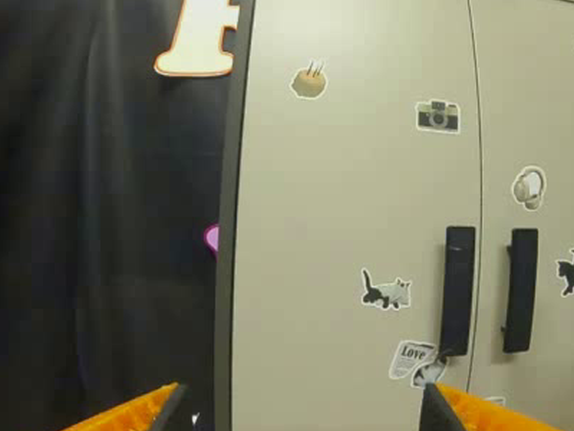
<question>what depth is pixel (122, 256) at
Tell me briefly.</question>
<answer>Close to 35.9 inches.</answer>
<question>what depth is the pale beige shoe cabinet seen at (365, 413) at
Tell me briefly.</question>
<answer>Close to 17.1 inches.</answer>
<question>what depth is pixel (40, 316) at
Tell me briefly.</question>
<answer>Close to 30.0 inches.</answer>
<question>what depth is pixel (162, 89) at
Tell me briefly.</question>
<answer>Close to 36.3 inches.</answer>
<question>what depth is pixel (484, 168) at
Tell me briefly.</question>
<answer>Close to 17.8 inches.</answer>
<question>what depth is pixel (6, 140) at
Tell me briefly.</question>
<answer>Close to 25.9 inches.</answer>
